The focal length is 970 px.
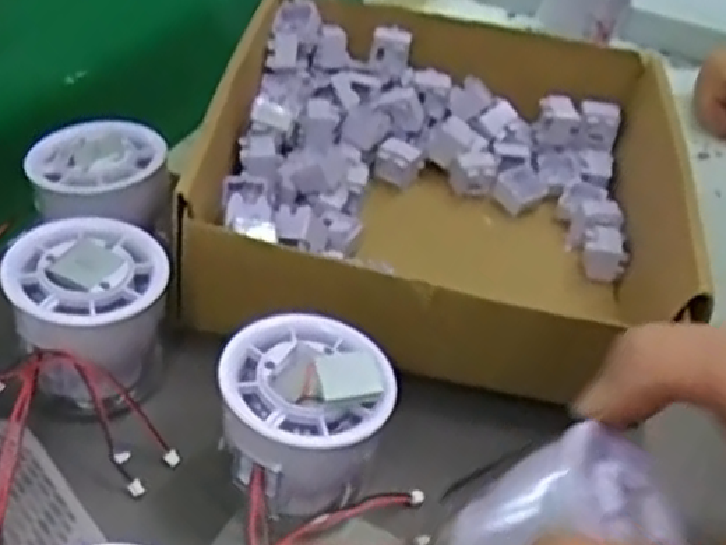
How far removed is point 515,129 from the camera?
51.1cm

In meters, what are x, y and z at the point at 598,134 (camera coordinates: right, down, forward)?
(0.122, -0.071, 0.509)

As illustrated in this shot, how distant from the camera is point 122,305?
33.8cm

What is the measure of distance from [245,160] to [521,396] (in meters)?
0.161

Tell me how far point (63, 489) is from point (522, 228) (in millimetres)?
262

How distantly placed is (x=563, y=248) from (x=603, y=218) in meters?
0.025

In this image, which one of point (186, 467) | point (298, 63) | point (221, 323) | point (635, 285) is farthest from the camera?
point (298, 63)

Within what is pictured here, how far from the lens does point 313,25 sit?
19.15 inches

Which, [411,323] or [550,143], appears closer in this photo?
[411,323]

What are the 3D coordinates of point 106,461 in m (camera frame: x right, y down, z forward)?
(-0.091, 0.068, 0.340)

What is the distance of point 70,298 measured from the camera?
0.331 meters

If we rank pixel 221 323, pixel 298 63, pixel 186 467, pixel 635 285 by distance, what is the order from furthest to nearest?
pixel 298 63
pixel 635 285
pixel 221 323
pixel 186 467

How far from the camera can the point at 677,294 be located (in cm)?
41.3

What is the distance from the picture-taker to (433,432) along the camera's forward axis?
1.253 feet

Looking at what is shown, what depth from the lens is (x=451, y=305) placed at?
1.171 feet

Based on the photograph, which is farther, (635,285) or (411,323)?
(635,285)

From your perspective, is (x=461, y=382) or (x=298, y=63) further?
(x=298, y=63)

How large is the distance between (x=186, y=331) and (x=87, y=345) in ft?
0.245

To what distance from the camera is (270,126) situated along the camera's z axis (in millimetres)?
441

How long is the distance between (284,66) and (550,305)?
17.5 cm

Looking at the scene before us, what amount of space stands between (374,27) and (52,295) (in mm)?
246

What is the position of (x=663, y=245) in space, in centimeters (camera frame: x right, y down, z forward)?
(13.1, -1.2, 43.1)

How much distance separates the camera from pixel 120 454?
1.134 feet
